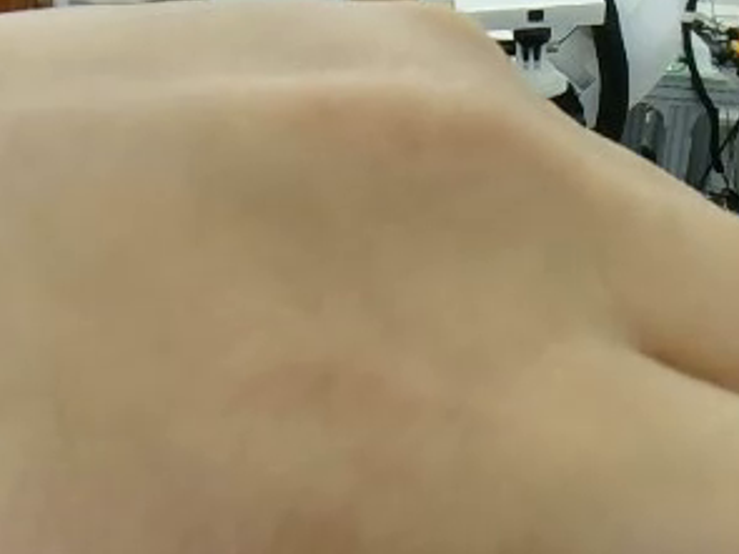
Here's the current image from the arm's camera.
**Question:** Depth reading at the point at <532, 377> in inches?
**Answer:** ~2.6 in

**Question:** Out of the point at <612, 101> and the point at <379, 319>, which is closer in?
**Answer:** The point at <379, 319>

**Question:** From where this photo was taken, how far away is the point at <96, 269> in inches?
**Answer:** ~2.6 in

**Question:** Tell me how far it is between the point at <56, 552> and the point at <83, 359>. (Unit: inches)
**Answer:** ~0.6 in

**Question:** What's the distance from my viewpoint to the point at <660, 495> in inches?
**Answer:** ~2.4 in

**Question:** how far is the point at <612, 101> from the point at <532, 377> in real life
(Unit: inches)
**Answer:** ~19.8 in

